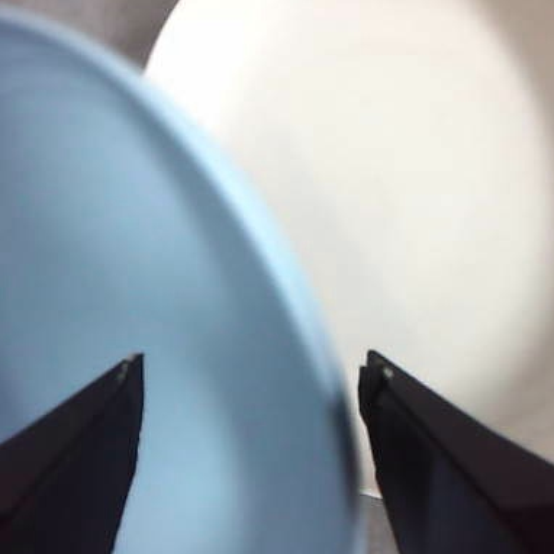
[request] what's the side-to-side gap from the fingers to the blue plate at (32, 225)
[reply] Estimate: 6.5 cm left.
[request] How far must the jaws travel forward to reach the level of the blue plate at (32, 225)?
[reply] Close to 6.7 cm.
